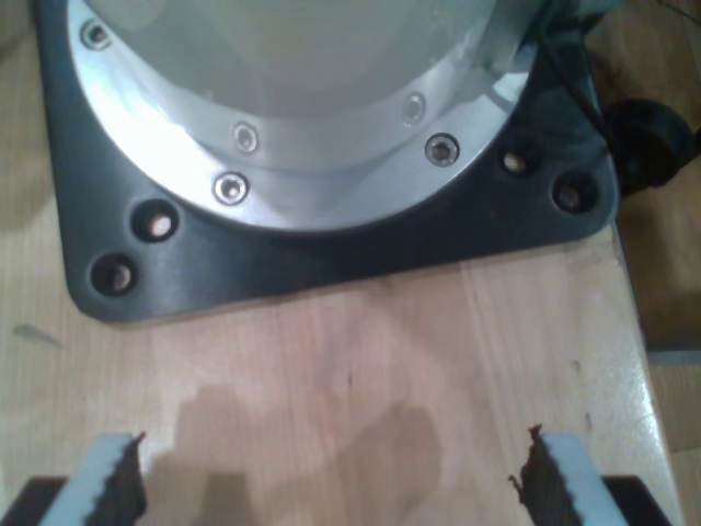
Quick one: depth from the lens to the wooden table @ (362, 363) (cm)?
Maybe 17.7 centimeters.
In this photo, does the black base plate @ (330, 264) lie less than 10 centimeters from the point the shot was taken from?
No
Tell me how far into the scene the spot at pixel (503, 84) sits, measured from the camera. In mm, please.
It's about 171 millimeters away.
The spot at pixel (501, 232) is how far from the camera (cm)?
The depth is 17.8 centimeters.
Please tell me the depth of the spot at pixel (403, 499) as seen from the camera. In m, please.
Maybe 0.173 meters.
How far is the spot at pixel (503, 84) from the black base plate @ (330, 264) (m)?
approx 0.064 meters
